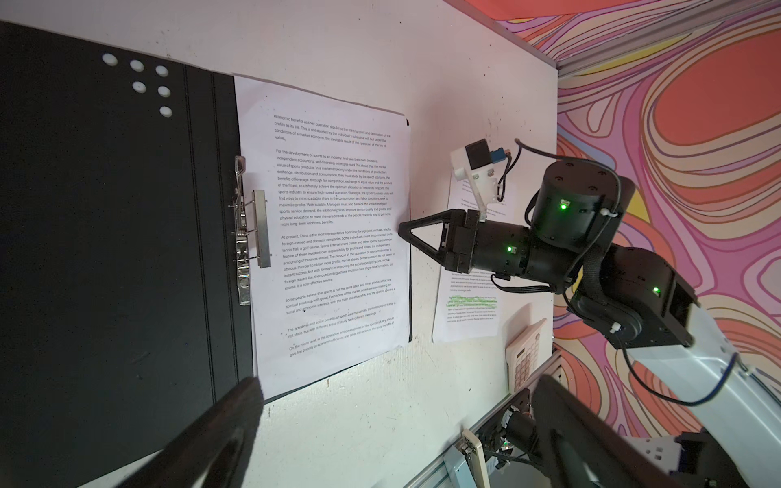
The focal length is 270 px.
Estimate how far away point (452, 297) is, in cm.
47.5
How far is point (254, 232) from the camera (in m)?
0.270
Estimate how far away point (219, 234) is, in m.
0.255
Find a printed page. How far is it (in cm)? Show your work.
Position in the image: (323, 149)
Opposite edges: (321, 96), (341, 369)
Size in pixels = √((341 - 321)² + (369 - 96)²) = 274 px
Physical size ≈ 30.6 cm
Distance from the camera = focal length · physical size / size in pixels = 270 · 30.6 / 274 = 30.2 cm
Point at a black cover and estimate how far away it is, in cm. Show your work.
Position in the image: (126, 332)
Opposite edges: (125, 50), (125, 463)
Size in pixels = 463 - 50 = 413 px
Physical size ≈ 30.7 cm
Distance from the camera = focal length · physical size / size in pixels = 270 · 30.7 / 413 = 20.1 cm
